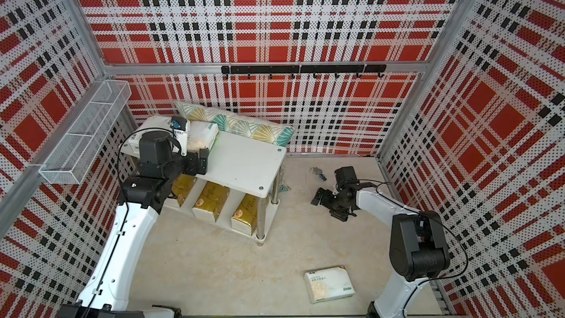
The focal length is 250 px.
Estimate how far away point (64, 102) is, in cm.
74.4
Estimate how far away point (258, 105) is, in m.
1.076
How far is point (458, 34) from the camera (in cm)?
81.3
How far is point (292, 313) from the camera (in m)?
0.788
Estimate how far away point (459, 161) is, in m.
0.814
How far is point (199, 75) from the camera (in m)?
0.961
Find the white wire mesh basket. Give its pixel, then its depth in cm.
(68, 162), 69.7 cm
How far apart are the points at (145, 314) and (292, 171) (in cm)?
82.6
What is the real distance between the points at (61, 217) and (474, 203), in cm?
123.9
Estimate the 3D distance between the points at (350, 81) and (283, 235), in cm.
66.2
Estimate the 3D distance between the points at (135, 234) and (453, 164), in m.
0.972
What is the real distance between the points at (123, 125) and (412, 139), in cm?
124.5
